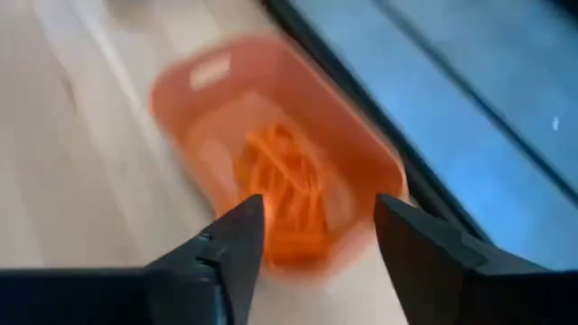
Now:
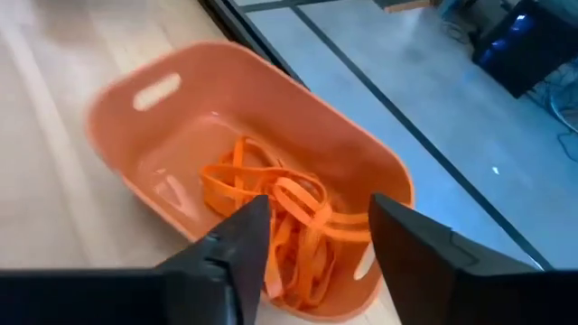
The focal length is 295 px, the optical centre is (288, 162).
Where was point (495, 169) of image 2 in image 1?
[554, 124]
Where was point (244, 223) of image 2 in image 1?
on the gripper
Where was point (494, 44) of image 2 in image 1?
out of view
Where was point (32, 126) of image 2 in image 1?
[119, 103]
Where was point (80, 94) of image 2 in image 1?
[149, 74]
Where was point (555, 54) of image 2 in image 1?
out of view
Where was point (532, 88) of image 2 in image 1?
out of view
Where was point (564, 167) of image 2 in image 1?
out of view
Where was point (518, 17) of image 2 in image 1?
out of view
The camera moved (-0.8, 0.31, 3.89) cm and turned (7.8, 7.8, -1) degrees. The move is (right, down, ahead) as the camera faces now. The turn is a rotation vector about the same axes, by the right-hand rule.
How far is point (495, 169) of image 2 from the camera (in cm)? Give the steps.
Same point in image 1: (554, 124)
Lens distortion: small
With the camera's turn undone = (554, 124) rotated by (-7.8, -7.8, 1) degrees = (488, 170)
Parallax in x = 488 - 495 = -7 px, too small to triangulate
Estimated depth ≈ 158.3 cm
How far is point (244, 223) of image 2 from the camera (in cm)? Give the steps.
Same point in image 1: it moves with the camera, so can't triangulate
Estimated depth ≈ 8.0 cm
